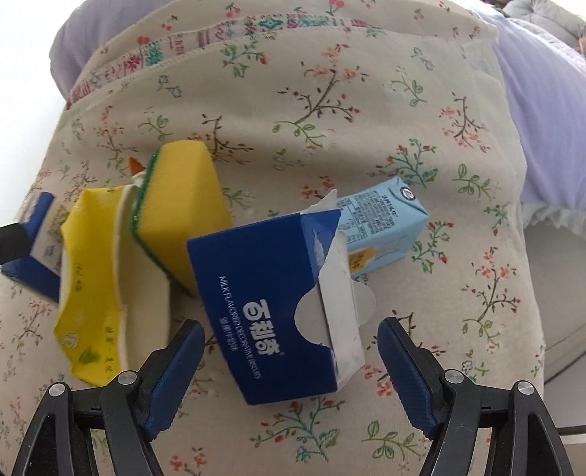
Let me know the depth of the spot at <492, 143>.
0.162 m
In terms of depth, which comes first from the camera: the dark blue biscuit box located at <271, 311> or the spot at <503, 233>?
the dark blue biscuit box located at <271, 311>
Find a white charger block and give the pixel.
I don't see the white charger block anywhere in the frame.
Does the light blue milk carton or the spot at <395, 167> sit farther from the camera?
the spot at <395, 167>
